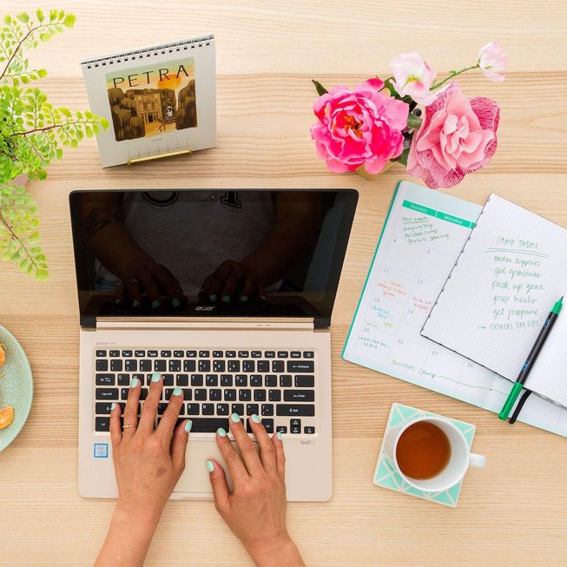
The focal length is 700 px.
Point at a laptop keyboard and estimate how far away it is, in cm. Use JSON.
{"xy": [215, 385], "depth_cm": 88.7}
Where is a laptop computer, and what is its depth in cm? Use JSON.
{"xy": [210, 319], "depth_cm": 89.2}
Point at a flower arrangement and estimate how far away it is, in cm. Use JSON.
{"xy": [408, 126], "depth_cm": 76.9}
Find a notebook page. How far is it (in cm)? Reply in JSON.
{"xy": [504, 286], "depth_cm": 89.7}
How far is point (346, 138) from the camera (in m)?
0.72
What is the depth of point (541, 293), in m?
0.90
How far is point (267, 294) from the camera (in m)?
0.86
